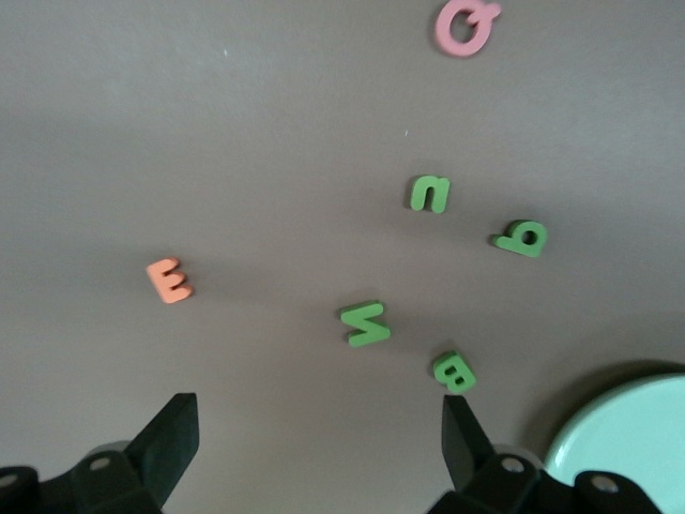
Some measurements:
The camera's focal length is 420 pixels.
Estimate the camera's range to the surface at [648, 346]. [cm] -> The camera is 32.1 cm from the surface at [648, 346].
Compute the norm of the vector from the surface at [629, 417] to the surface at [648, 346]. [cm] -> Approximately 6.2 cm.
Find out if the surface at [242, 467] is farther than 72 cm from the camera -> no
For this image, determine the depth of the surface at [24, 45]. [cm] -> I'd say 26.1 cm.
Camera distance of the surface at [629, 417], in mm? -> It's 335 mm away.
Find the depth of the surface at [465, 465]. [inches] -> 4.7 in, roughly.
